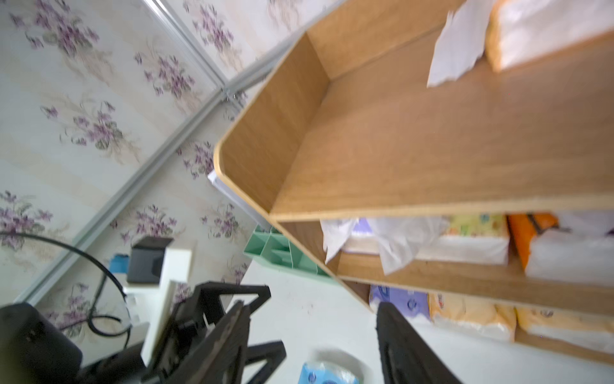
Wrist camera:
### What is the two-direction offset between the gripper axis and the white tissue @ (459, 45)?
Right 0.140 metres; up 0.112 metres.

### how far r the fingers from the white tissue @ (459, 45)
About 0.251 metres.

